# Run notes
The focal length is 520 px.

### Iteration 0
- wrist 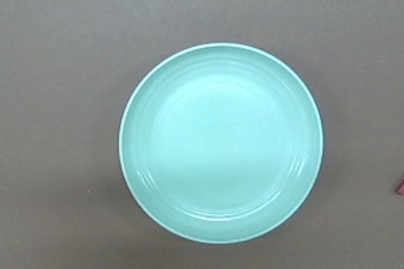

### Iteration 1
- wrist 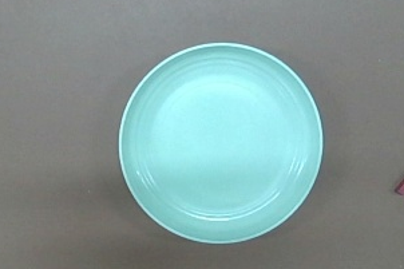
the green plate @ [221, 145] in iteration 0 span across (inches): 7.8
